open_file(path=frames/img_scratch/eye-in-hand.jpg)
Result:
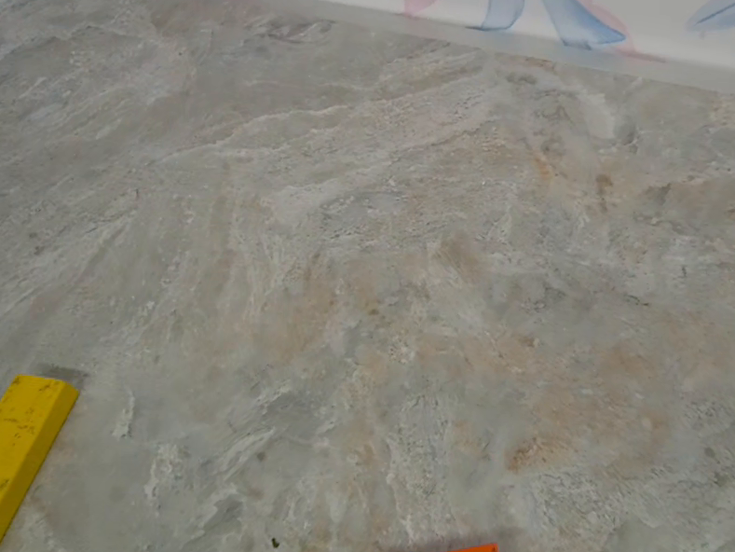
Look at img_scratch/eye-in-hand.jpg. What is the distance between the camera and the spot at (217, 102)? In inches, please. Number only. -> 19.6
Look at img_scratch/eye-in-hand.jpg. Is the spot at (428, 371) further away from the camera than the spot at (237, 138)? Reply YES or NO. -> NO.
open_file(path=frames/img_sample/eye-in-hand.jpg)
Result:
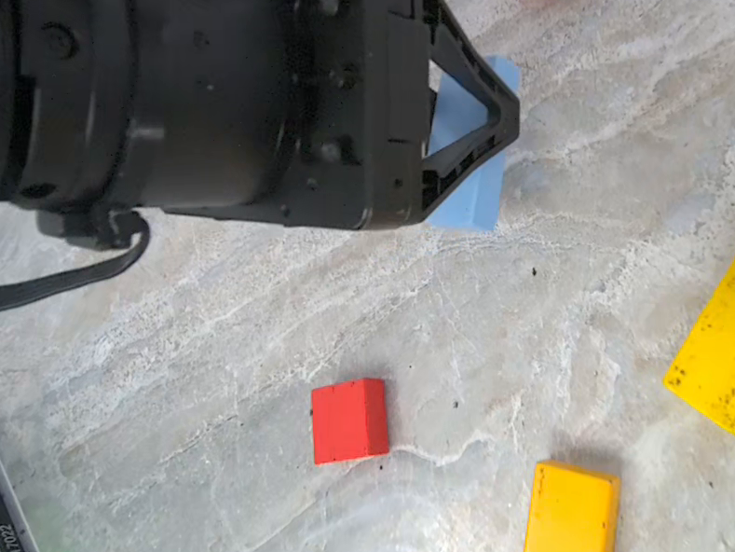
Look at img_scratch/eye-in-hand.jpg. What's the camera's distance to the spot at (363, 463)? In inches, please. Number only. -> 13.3
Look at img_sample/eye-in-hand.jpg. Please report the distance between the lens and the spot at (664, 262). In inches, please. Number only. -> 8.5
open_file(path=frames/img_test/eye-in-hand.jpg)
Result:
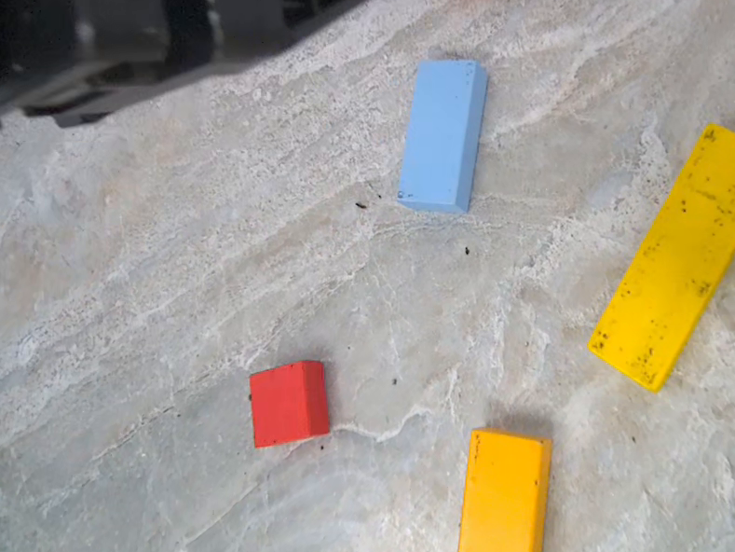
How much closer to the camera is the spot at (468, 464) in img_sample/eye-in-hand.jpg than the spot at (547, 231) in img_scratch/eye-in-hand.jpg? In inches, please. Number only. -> 5.2
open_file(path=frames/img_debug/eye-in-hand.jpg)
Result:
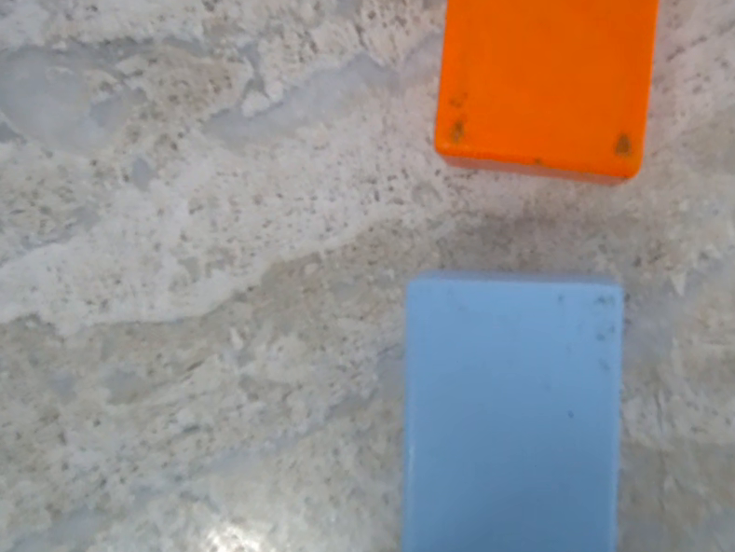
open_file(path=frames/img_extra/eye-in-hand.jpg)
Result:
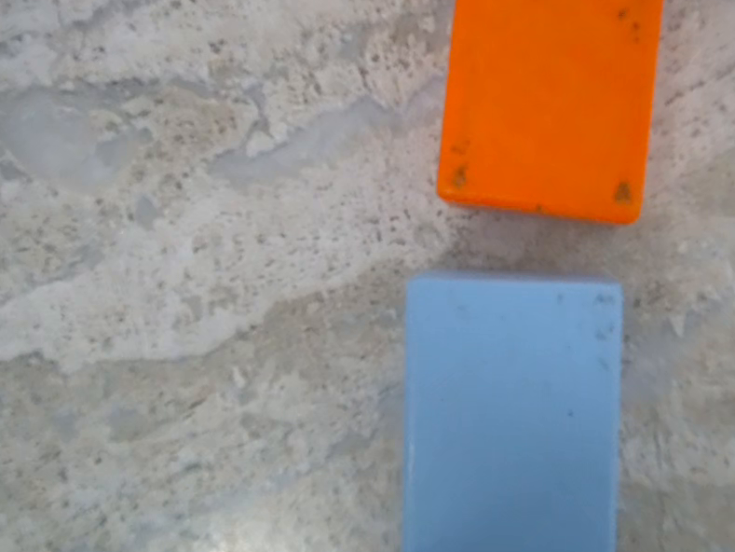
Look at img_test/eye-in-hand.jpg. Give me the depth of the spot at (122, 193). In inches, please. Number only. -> 15.0
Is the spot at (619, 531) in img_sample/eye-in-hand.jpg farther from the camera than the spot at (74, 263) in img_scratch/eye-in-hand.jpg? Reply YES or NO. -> NO.
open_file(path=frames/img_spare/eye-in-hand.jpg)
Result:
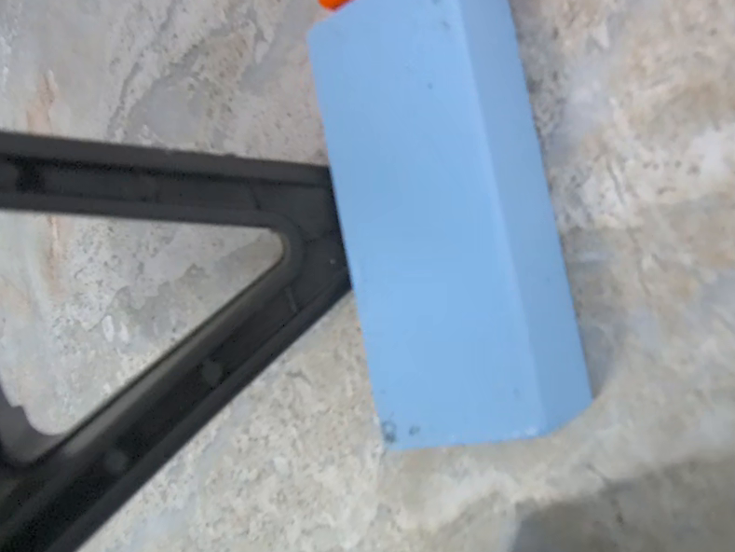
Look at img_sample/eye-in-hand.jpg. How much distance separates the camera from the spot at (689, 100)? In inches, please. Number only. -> 8.6
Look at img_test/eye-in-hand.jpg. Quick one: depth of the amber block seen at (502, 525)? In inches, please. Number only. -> 8.9
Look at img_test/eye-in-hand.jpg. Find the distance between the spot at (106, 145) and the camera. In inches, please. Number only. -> 15.6
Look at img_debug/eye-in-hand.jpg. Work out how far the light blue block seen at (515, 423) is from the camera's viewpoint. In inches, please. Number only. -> 3.3
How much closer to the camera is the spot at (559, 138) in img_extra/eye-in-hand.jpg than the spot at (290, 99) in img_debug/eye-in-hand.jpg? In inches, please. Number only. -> 0.9
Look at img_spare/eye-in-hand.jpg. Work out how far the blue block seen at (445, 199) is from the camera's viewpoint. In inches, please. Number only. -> 3.2
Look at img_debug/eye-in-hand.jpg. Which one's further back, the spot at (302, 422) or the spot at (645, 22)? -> spot at (302, 422)
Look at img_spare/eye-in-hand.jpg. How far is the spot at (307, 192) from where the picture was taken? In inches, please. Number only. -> 4.0
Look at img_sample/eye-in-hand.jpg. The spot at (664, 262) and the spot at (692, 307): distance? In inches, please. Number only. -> 0.7
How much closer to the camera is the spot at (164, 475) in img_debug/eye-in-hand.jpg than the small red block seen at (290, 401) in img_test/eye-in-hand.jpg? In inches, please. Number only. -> 6.8
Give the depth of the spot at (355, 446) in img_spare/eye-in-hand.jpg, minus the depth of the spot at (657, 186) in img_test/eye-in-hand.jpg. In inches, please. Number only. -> -4.1
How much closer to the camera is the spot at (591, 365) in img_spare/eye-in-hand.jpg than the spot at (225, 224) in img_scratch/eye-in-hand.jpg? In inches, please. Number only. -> 13.9
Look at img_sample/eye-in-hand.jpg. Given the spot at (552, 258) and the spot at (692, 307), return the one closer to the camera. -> spot at (692, 307)
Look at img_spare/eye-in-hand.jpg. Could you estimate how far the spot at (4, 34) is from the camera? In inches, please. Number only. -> 8.3
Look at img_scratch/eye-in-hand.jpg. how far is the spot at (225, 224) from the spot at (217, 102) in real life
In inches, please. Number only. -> 4.3
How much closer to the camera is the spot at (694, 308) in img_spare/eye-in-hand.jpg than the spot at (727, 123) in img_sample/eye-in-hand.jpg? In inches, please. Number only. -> 5.3
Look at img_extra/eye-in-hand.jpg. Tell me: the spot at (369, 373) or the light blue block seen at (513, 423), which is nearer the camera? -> light blue block seen at (513, 423)
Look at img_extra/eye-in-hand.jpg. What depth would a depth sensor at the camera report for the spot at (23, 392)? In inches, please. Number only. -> 4.6
